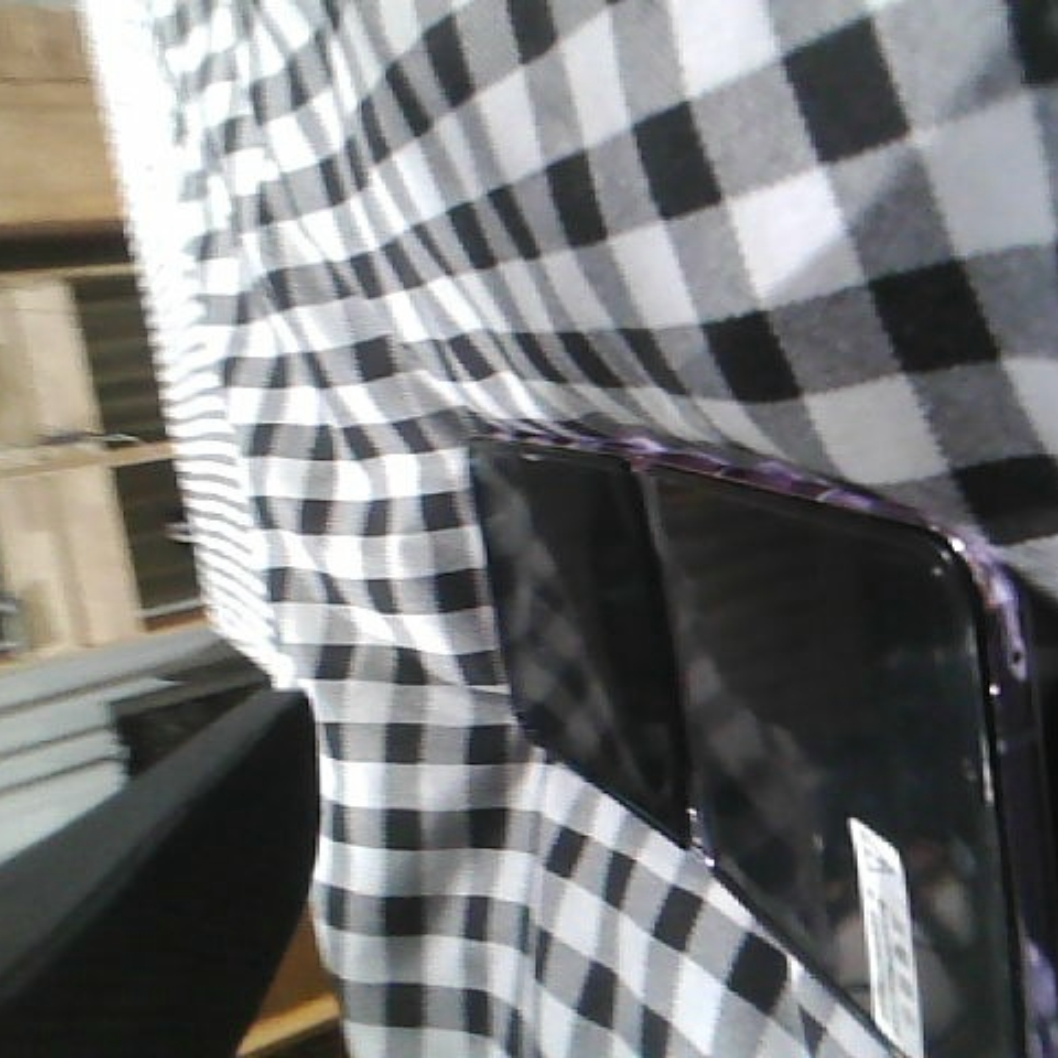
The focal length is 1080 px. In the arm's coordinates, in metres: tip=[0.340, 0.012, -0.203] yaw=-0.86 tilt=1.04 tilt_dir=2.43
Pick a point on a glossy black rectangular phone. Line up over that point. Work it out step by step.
Glossy black rectangular phone: pixel (840, 728)
Spot straight below the gripper: (685, 764)
Offset right in the picture ≈ 0.003 m
Offset up in the picture ≈ -0.001 m
Picture right, in the arm's axes = (cos(yaw), sin(yaw)) = (cos(-0.86), sin(-0.86)) = (0.652, -0.758)
Picture up, in the arm's axes = (-sin(yaw), cos(yaw)) = (0.758, 0.652)
Move = offset right × picture right + offset up × picture up = 0.003 × (0.652, -0.758) + (-0.001) × (0.758, 0.652) = (0.001, -0.003) m
Goal = tip + move = (0.340, 0.012) + (0.001, -0.003) = (0.341, 0.009) m
Length of the move = √(0.001² + (-0.003)²) = 0.003 m
Already lined up (within 0.02 m)? 0.003 < 0.02, so yes
